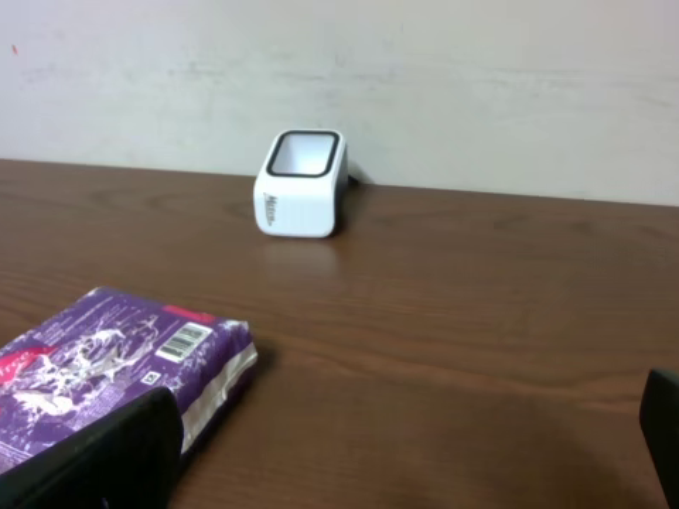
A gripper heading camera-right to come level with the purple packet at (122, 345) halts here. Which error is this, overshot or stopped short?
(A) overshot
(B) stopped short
(A) overshot
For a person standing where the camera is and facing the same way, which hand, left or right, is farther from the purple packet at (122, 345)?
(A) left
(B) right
(B) right
